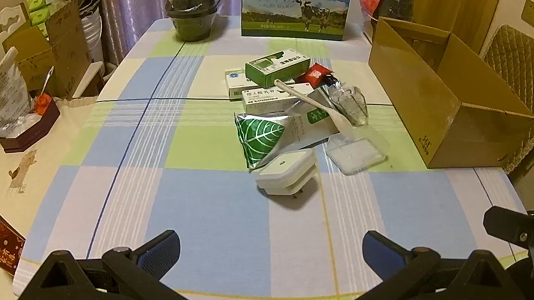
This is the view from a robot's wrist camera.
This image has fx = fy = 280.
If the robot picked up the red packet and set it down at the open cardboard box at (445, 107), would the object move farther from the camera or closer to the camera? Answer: closer
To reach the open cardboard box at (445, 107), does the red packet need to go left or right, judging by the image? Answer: right
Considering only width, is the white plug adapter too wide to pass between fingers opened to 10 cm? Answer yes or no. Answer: No
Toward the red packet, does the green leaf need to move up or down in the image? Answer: up
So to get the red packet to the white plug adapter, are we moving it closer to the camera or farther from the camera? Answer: closer
